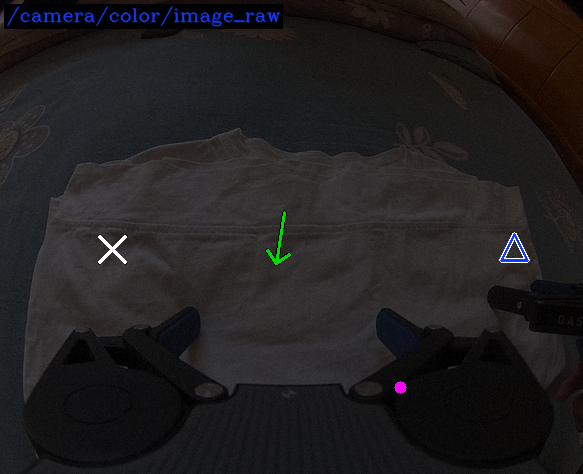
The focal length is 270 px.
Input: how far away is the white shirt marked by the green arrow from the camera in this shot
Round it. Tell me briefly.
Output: 0.17m, roughly.
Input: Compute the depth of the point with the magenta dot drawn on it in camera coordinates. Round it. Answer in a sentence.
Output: The depth is 0.06m.
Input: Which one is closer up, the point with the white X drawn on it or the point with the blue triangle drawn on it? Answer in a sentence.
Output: Closer: the point with the white X drawn on it
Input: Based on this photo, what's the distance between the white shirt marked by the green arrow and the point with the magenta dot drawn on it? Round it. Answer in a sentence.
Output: That's roughly 0.12m.
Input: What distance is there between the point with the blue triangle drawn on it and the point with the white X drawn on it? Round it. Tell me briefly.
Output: Roughly 0.34m.
